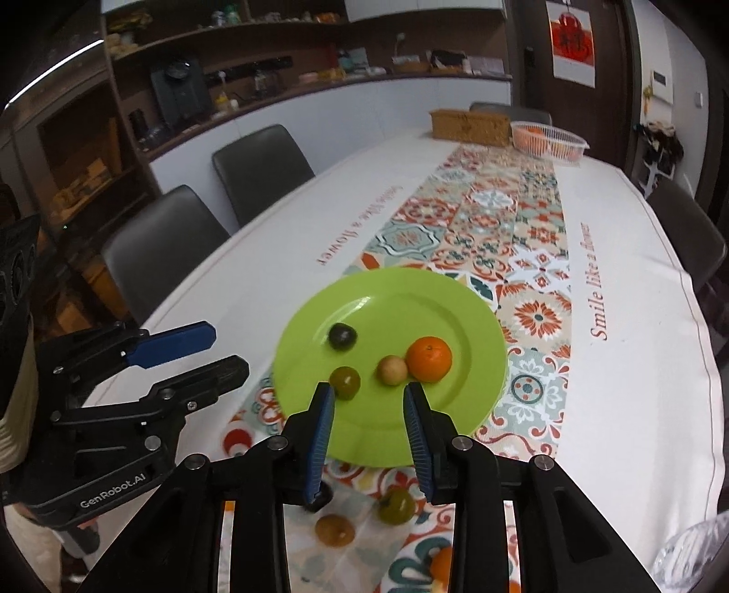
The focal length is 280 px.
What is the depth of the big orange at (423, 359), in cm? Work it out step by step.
Physical span: about 3.9 cm
Edges: (405, 359), (452, 359)
Span in the image = 452 - 405 = 47 px
Distance from the camera = focal length * physical span / span in the image = 280 * 3.9 / 47 = 23.2 cm
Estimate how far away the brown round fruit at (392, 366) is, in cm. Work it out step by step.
Physical span: about 2.5 cm
Edges: (392, 355), (392, 385)
Span in the image = 385 - 355 = 30 px
Distance from the camera = focal length * physical span / span in the image = 280 * 2.5 / 30 = 23.3 cm
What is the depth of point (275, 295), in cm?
36.2
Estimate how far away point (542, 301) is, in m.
0.283
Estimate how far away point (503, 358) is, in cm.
22.3
